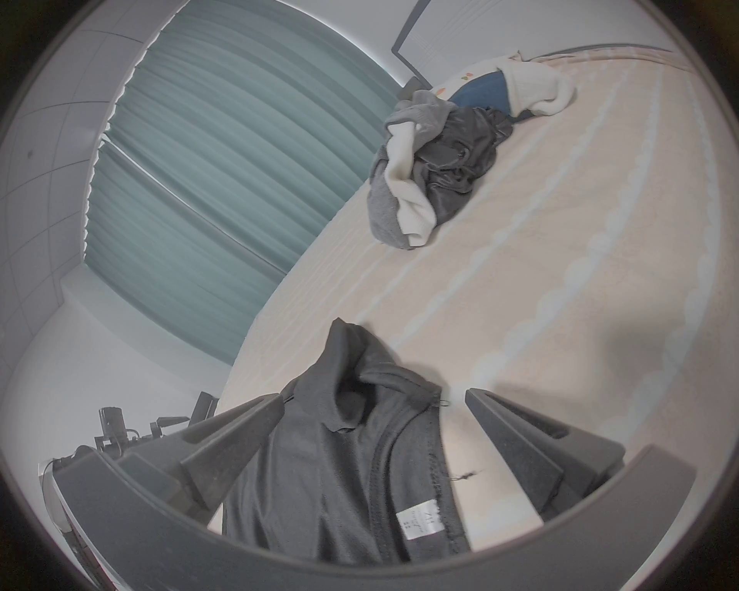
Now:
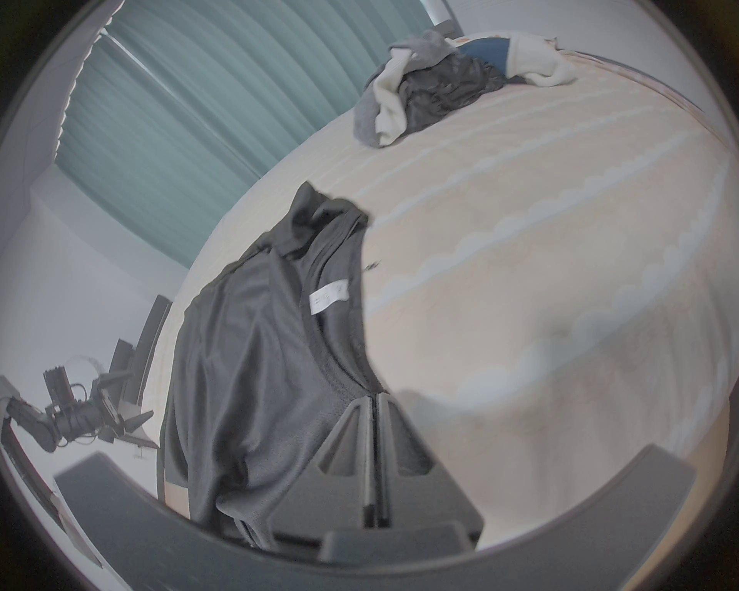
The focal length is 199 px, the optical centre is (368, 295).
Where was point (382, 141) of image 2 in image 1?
[413, 242]
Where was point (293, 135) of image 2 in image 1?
[306, 227]
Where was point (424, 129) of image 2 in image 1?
[457, 215]
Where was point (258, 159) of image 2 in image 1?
[277, 254]
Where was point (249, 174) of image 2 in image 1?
[271, 269]
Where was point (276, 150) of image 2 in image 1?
[292, 243]
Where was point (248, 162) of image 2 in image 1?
[267, 258]
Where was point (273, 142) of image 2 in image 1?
[287, 236]
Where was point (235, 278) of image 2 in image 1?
[278, 428]
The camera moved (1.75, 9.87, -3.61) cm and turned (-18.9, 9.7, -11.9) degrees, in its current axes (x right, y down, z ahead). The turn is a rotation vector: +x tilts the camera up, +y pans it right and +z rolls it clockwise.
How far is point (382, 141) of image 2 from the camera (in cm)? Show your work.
In image 1: (413, 242)
Lens distortion: too large to triangulate
Depth ≈ 25.6 cm
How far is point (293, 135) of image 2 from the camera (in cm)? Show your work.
In image 1: (306, 227)
Lens distortion: too large to triangulate
Depth ≈ 118.0 cm
